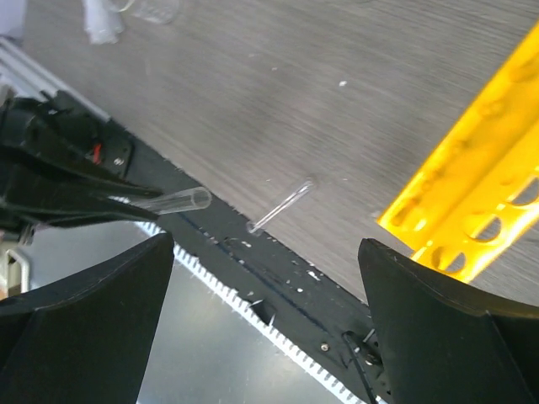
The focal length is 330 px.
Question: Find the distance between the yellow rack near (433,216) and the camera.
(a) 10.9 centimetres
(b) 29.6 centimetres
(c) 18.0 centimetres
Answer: b

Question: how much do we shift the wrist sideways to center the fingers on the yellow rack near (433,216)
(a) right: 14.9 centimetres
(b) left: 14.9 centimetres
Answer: a

